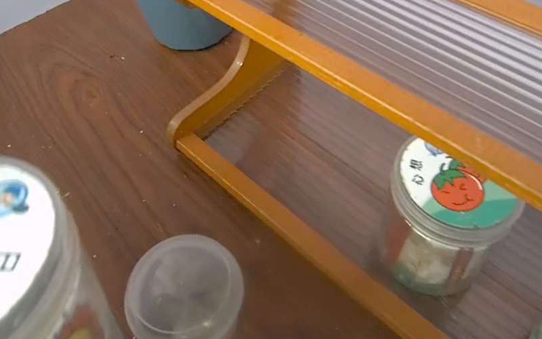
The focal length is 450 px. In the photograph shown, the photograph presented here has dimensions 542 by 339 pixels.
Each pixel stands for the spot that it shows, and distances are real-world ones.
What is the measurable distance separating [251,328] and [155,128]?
0.232m

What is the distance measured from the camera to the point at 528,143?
0.262 metres

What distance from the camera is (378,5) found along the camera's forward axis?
339 millimetres

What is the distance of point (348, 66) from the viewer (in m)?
0.294

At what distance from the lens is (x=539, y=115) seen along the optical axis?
276 millimetres

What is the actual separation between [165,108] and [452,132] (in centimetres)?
33.6

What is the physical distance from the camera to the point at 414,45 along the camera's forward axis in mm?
314

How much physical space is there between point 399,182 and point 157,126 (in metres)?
0.282

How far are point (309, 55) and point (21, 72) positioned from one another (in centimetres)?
42.4

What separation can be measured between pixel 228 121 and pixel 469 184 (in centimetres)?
26.2

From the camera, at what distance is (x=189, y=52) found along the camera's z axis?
568mm

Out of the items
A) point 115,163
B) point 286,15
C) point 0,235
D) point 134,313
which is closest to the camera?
point 0,235

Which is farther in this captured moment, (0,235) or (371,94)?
(371,94)

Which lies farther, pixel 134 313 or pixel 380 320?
pixel 380 320

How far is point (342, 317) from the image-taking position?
0.366 metres

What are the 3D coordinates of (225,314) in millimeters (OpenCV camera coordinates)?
(-31, 91, 305)

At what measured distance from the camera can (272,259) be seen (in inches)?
15.63

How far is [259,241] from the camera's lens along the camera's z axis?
0.408 metres

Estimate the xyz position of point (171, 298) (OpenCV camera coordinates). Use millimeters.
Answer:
(-68, 83, 311)

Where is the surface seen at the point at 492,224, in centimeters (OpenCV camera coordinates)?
(14.0, 3.2, 29.4)

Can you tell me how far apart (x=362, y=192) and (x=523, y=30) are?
0.594 ft

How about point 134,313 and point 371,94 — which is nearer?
point 371,94

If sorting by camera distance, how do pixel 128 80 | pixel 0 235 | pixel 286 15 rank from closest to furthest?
pixel 0 235, pixel 286 15, pixel 128 80
